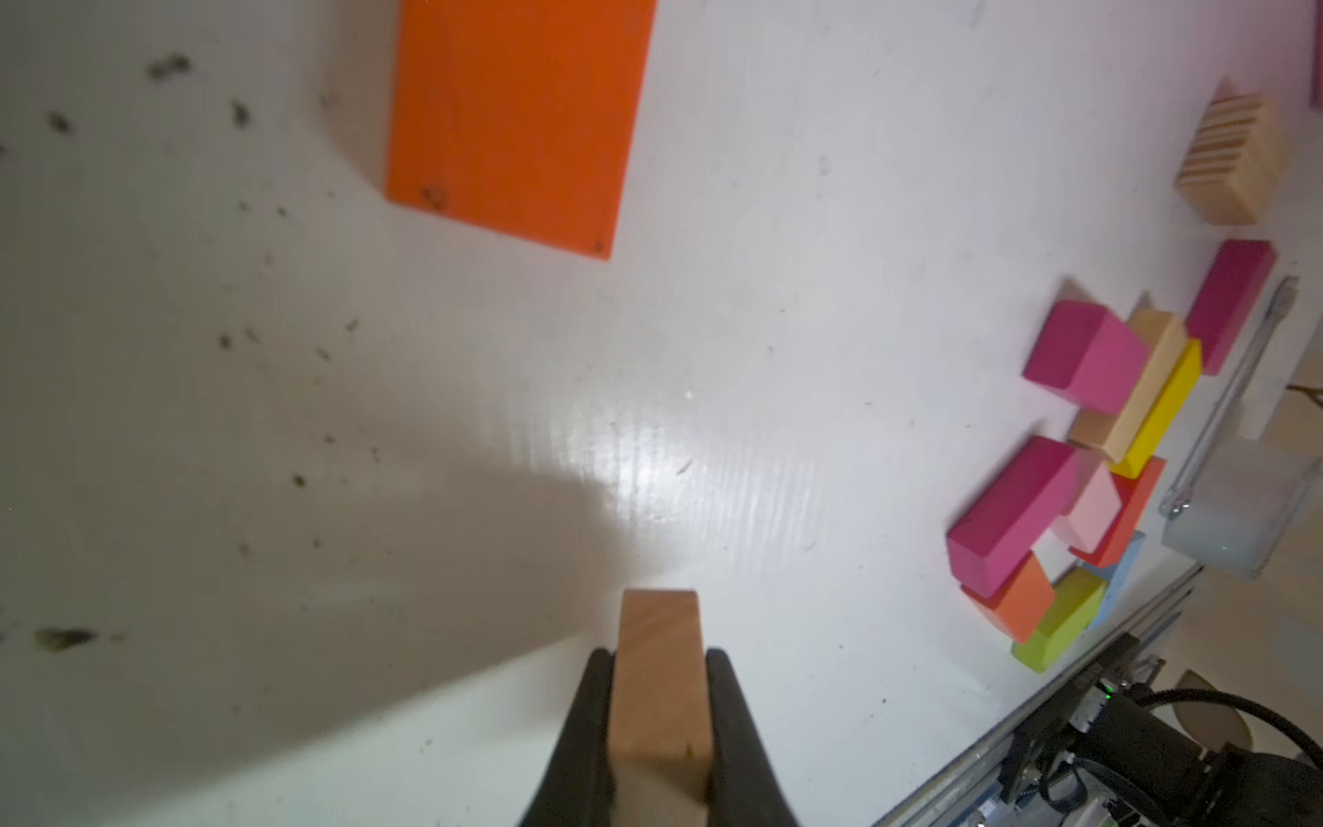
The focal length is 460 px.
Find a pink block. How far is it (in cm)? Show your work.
Position in the image: (1003, 524)
Edges: (958, 580), (1069, 445)
Size in pixels = √((1069 − 958)² + (580 − 445)²) = 175 px
True size ≈ 6.6 cm
Distance from the camera = focal length × true size / size in pixels = 460 × 6.6 / 175 = 17.3 cm
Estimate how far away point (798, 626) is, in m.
0.15
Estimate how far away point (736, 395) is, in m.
0.10
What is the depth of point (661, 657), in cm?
7.5
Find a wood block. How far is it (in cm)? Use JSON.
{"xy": [1100, 432], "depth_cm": 19.9}
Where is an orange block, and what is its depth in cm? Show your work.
Position in the image: (517, 76)
Edges: (395, 89), (632, 130)
Size in pixels = √((632 − 395)² + (130 − 89)²) = 241 px
True size ≈ 2.8 cm
Distance from the camera = focal length × true size / size in pixels = 460 × 2.8 / 241 = 5.3 cm
